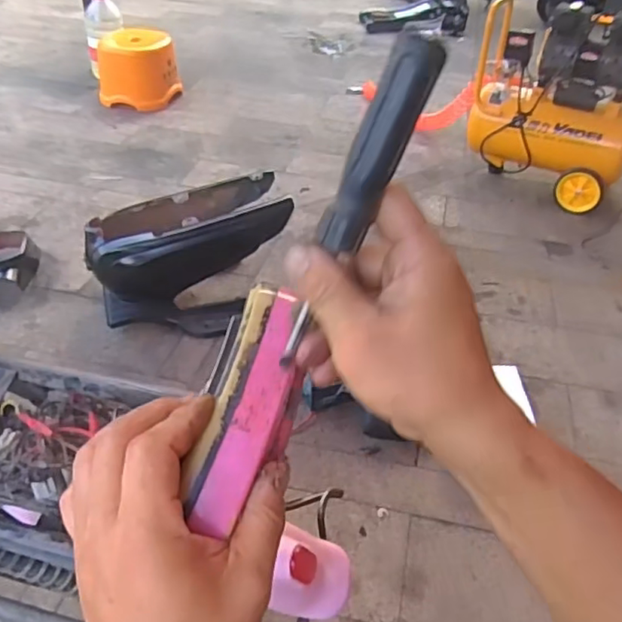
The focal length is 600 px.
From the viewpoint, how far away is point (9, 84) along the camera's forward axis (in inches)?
90.13

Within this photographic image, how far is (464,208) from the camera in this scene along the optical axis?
165.4cm

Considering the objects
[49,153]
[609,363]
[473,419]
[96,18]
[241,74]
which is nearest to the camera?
[473,419]

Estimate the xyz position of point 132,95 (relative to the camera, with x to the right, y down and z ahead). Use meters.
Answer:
(-0.623, -0.753, 2.117)

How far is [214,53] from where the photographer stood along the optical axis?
2618mm

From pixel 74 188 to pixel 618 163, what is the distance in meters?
1.516

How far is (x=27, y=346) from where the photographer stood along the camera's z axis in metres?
1.276

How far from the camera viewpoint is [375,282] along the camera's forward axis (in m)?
0.294

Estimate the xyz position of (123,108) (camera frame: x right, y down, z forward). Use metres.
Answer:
(-0.667, -0.721, 2.155)

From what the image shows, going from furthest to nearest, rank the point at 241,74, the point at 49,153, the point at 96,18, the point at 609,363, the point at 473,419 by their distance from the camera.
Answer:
the point at 241,74
the point at 96,18
the point at 49,153
the point at 609,363
the point at 473,419

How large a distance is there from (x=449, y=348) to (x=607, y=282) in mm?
1350

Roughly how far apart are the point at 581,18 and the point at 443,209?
1.896ft

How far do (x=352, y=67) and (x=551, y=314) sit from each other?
1536mm

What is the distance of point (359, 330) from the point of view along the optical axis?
25.7 cm

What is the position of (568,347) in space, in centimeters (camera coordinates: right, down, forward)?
(55.4, 7.8, 128.8)

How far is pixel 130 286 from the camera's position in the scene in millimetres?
1295

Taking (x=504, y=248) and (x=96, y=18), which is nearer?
(x=504, y=248)

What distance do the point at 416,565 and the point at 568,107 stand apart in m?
1.276

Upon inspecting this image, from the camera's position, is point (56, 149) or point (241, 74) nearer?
point (56, 149)

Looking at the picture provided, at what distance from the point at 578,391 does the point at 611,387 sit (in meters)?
0.062

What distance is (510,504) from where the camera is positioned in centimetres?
26.3

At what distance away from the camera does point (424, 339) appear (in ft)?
0.830
